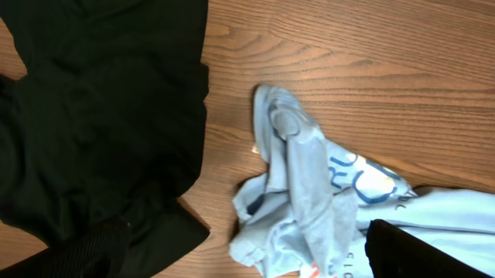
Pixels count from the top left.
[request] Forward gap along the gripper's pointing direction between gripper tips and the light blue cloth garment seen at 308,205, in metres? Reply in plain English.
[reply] The remaining forward travel before the fingers are even with the light blue cloth garment seen at 308,205 is 0.171 metres.
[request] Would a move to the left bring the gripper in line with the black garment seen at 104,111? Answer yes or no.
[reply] Yes.
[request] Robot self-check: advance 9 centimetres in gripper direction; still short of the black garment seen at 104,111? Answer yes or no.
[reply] Yes.
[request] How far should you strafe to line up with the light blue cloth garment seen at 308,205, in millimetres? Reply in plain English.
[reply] The TCP must translate sideways to align with the light blue cloth garment seen at 308,205, by 74 millimetres to the right.
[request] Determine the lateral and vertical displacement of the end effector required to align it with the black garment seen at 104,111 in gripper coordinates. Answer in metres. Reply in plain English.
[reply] The alignment correction needed for the black garment seen at 104,111 in the gripper frame is 0.178 metres to the left and 0.032 metres down.
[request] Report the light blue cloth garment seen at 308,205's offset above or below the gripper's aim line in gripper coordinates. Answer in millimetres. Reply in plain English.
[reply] In the gripper's frame, the vertical correction needed to align with the light blue cloth garment seen at 308,205 is 137 millimetres down.
